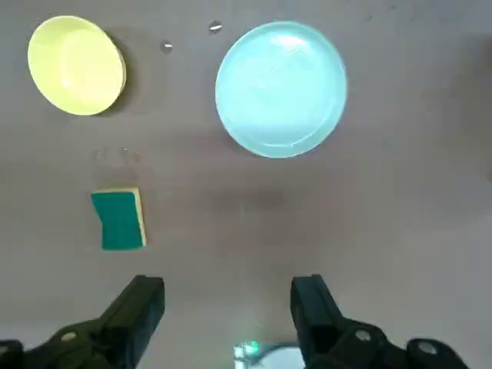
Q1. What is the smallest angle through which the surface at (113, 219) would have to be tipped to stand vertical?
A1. 88°.

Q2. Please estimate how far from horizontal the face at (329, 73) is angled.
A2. 22°.

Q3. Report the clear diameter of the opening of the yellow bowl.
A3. 0.11 m.

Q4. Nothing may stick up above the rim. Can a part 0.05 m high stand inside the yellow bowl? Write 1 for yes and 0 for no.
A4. 0

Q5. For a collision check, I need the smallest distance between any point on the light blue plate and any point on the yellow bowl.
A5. 0.12 m.

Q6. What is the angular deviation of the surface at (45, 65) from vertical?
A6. 27°.

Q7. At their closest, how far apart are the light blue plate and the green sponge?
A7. 0.17 m.

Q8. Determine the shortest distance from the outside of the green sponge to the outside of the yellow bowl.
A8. 0.12 m.

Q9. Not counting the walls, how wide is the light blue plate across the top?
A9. 0.17 m.

